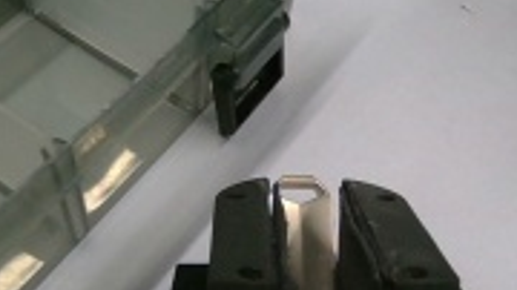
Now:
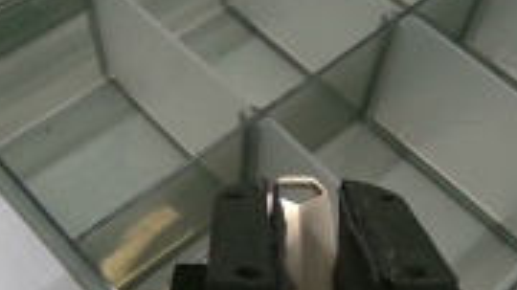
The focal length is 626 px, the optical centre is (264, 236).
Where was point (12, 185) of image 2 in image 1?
out of view
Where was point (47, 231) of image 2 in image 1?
out of view
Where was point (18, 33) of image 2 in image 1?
out of view
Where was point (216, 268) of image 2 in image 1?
on the gripper
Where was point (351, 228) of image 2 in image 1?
on the gripper
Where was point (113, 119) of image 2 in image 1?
out of view
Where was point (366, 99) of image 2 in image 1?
out of view
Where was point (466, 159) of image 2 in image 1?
out of view
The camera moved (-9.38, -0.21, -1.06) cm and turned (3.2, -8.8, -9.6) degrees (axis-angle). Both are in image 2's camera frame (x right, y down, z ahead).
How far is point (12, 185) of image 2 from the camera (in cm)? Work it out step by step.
Same point in image 1: out of view, so can't triangulate
Estimated depth ≈ 12.6 cm
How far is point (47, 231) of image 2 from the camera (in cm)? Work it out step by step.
Same point in image 1: out of view, so can't triangulate
Estimated depth ≈ 12.3 cm
